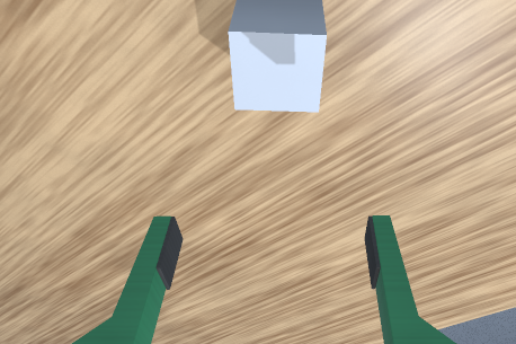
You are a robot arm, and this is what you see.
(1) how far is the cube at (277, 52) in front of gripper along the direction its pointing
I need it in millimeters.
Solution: 60 mm
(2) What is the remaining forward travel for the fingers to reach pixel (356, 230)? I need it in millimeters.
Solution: 100 mm
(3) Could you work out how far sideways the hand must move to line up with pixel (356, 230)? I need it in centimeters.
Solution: 5.2 cm to the right
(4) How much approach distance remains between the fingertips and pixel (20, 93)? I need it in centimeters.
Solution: 9.6 cm
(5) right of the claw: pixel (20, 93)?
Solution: no
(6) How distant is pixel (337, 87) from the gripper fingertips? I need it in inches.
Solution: 4.1 in
